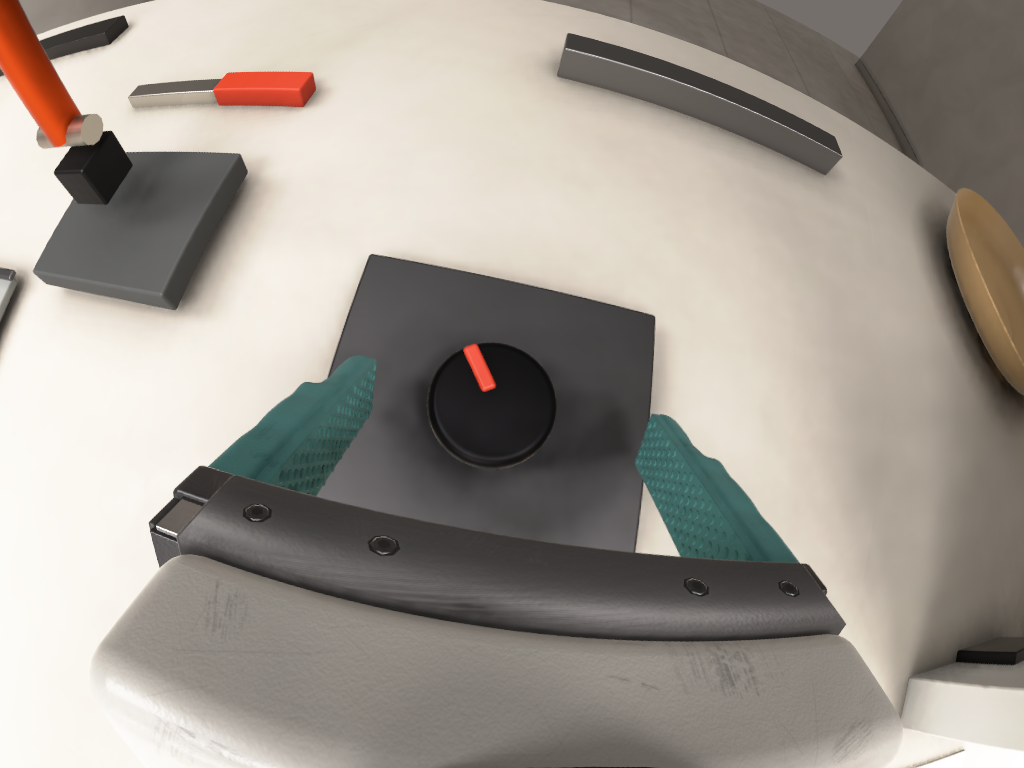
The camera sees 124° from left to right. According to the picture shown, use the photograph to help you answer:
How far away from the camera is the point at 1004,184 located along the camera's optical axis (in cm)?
137.3

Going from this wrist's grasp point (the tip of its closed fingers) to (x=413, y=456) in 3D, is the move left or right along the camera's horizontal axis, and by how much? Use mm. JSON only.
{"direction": "left", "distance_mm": 41}

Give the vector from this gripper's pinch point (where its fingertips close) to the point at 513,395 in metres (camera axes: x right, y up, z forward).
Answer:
(0.001, 0.007, -0.001)

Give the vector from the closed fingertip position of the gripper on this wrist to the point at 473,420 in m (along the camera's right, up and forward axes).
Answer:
(-0.014, -0.002, -0.006)

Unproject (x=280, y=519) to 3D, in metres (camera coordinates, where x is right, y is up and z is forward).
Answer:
(-0.035, -0.021, 0.064)

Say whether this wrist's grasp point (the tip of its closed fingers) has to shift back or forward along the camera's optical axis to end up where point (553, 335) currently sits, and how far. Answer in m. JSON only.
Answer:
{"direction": "forward", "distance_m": 0.036}

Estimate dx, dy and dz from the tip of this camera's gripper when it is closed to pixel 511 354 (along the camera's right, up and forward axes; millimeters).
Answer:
(0, 24, 5)

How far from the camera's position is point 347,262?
0.790 feet

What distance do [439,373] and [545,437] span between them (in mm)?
49

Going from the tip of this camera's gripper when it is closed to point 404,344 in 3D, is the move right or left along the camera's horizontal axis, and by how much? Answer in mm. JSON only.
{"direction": "left", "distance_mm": 49}

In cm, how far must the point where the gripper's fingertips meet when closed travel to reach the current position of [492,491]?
3.5

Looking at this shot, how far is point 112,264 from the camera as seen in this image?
0.190 m

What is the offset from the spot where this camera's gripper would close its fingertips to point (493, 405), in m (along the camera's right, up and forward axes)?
(-0.007, 0.004, -0.003)

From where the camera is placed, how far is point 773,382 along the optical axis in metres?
0.254

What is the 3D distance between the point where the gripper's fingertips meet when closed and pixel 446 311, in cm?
6.4

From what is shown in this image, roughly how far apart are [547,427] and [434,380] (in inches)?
1.89

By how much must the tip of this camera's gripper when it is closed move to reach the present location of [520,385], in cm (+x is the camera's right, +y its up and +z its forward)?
(0.4, 1.1, 0.1)

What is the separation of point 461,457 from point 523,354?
0.160ft

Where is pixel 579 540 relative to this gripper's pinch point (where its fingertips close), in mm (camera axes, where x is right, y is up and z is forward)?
(29, -55, 7)

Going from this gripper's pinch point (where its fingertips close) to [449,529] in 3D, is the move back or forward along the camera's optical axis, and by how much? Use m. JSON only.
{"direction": "back", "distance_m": 0.113}
